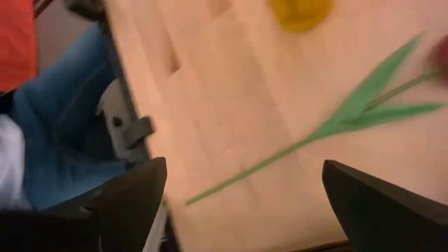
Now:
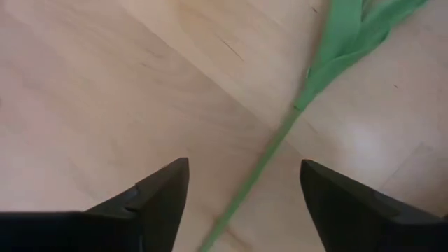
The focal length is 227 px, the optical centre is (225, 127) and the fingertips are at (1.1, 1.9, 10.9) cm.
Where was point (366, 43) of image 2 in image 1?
[359, 124]
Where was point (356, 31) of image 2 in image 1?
[354, 116]
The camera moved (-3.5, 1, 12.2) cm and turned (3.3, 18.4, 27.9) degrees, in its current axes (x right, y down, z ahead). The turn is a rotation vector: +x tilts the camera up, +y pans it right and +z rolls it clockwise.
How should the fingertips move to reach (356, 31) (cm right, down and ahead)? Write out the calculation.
In image 1: (354, 116)
Lens distortion: small
Corrected for the turn = (354, 116) rotated by (-3.3, -18.4, -27.9) degrees = (258, 93)
Disparity in x = 258 − 356 = -98 px
Pixels from centre = 258 − 225 = 33 px
Depth = (focal length × move right − pixels from centre × move ahead) ÷ disparity = (227 × (-3.5) − 33 × 12.2) ÷ (-98) = (-794.5 − 402.6) ÷ (-98) = -1197.1 ÷ (-98) = 12.2 cm
Right of the camera ≈ 7.2 cm
Down from the camera ≈ -5.2 cm
From the fingertips = (right, down, depth) − fingertips = (7.2, -5.2, 12.2) − (1.1, 1.9, 10.9) = (6.1, -7.1, 1.3) cm
Between the fingers? no
